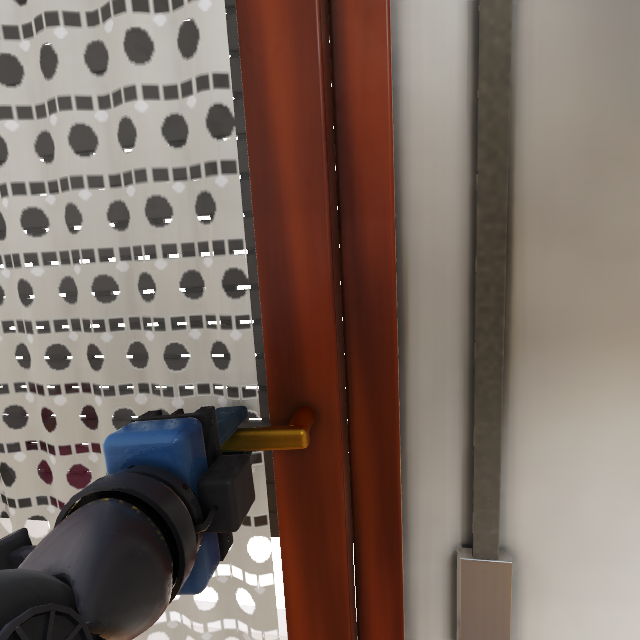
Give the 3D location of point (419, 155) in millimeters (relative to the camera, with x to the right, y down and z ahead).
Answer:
(87, -144, 338)

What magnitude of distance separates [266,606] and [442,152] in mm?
460

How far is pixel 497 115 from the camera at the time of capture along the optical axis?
31.0cm

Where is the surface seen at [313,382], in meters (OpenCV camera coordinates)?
(-0.006, 0.056, 0.344)

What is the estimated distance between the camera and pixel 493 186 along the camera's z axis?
0.320 meters

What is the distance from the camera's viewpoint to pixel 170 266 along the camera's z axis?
0.338 metres

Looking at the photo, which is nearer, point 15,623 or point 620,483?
point 15,623

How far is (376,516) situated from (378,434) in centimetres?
8.8

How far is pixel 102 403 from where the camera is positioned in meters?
0.373

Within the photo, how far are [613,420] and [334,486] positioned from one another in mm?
261

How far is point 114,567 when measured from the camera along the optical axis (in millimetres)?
141

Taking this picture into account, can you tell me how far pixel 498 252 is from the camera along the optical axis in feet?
1.076

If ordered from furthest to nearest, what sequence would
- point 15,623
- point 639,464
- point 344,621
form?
point 344,621
point 639,464
point 15,623

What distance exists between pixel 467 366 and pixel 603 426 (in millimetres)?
132

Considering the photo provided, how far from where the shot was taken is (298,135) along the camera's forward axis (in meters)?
0.310

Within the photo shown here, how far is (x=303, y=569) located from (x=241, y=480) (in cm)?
21.6

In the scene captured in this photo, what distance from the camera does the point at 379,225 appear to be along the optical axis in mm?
334

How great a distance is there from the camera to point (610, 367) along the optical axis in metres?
0.342

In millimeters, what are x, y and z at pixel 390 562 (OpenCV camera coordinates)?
(71, 245, 389)

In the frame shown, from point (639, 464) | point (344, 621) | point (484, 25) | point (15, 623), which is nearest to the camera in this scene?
point (15, 623)

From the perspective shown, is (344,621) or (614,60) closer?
(614,60)

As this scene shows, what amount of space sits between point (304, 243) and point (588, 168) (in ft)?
0.798

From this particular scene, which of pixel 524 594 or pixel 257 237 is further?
pixel 524 594
